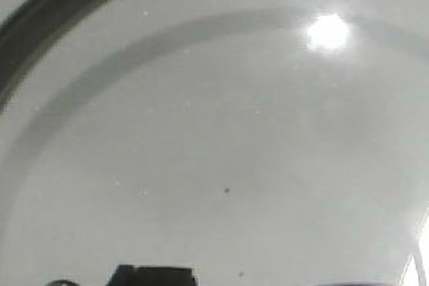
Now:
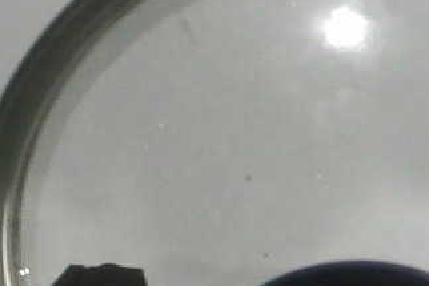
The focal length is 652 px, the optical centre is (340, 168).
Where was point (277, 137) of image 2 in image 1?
[379, 140]
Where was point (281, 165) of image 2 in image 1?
[376, 166]
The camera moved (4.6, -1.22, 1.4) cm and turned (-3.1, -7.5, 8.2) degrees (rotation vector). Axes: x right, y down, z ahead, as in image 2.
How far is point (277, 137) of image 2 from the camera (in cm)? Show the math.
Same point in image 1: (379, 140)
Lens distortion: small
Corrected for the turn = (379, 140) rotated by (3.1, 7.5, -8.2) degrees = (459, 92)
Parallax in x = 459 - 277 = 182 px
Pixels from centre = 459 - 340 = 119 px
Depth = (focal length × move right - pixels from centre × move ahead) / parallax = (652 × 4.6 - 119 × 1.4) / 182 = (2999.2 - 166.6) / 182 = 2832.6 / 182 = 15.6 cm
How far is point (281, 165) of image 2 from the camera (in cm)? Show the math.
Same point in image 1: (376, 166)
Lens distortion: small
Corrected for the turn = (376, 166) rotated by (3.1, 7.5, -8.2) degrees = (459, 119)
Parallax in x = 459 - 281 = 178 px
Pixels from centre = 459 - 340 = 119 px
Depth = (focal length × move right - pixels from centre × move ahead) / parallax = (652 × 4.6 - 119 × 1.4) / 178 = (2999.2 - 166.6) / 178 = 2832.6 / 178 = 15.9 cm
